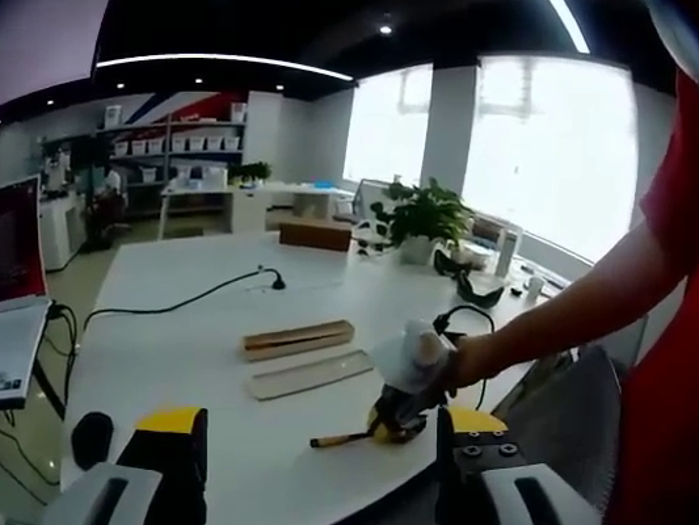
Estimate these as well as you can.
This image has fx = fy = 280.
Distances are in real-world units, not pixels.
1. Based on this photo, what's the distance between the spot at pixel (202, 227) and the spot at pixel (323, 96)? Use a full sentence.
distance from the spot at pixel (202, 227) to the spot at pixel (323, 96) is roughly 371.9 cm
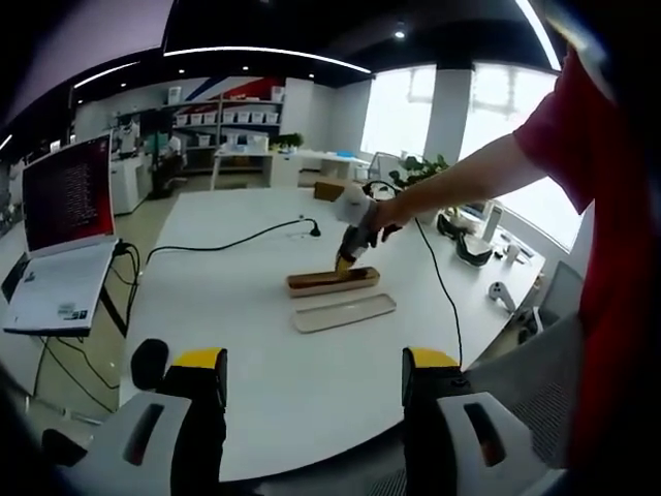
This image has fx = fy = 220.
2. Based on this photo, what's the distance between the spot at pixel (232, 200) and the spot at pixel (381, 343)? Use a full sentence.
distance from the spot at pixel (232, 200) to the spot at pixel (381, 343) is roughly 86.8 cm
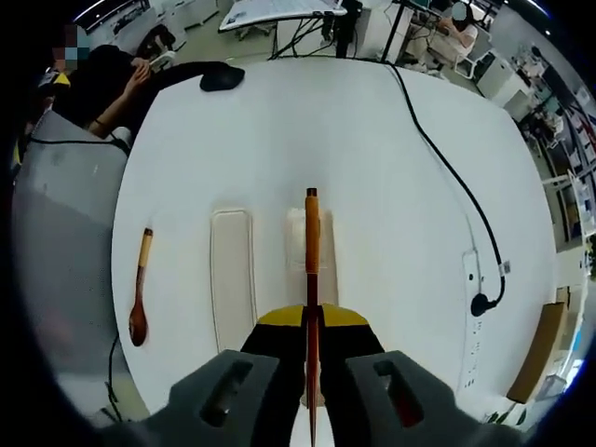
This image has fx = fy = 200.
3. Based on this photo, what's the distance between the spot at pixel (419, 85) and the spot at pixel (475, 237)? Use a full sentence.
distance from the spot at pixel (419, 85) to the spot at pixel (475, 237) is roughly 36.0 cm
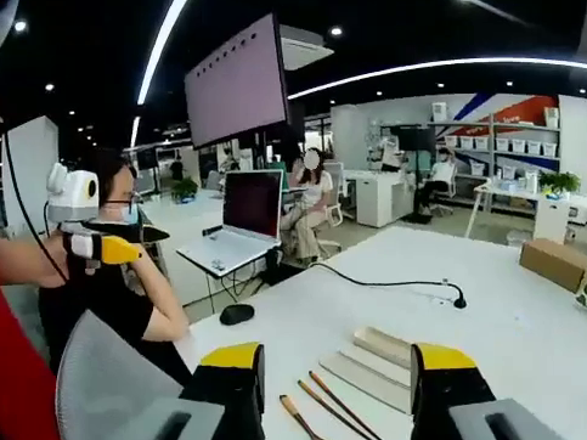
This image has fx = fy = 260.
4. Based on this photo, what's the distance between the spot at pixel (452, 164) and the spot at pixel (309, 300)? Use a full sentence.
distance from the spot at pixel (452, 164) to the spot at pixel (309, 300) is roughly 505.0 cm
